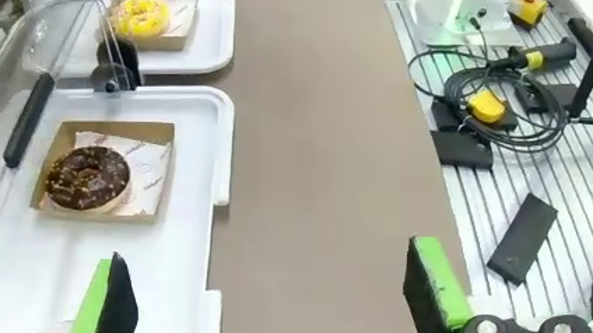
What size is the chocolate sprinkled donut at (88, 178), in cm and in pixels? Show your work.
True size ≈ 9.1 cm
Edge pixels: (46, 178), (129, 178)
Apparent size = 129 - 46 = 83 px
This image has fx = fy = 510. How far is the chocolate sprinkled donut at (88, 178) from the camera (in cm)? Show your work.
Distance from the camera = focal length × true size / apparent size = 510 × 9.1 / 83 = 55.9 cm
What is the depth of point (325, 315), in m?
0.44
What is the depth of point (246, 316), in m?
0.44
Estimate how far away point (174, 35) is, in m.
0.75
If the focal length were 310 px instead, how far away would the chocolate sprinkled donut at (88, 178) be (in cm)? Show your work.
Distance from the camera = focal length × true size / apparent size = 310 × 9.1 / 83 = 34.0 cm
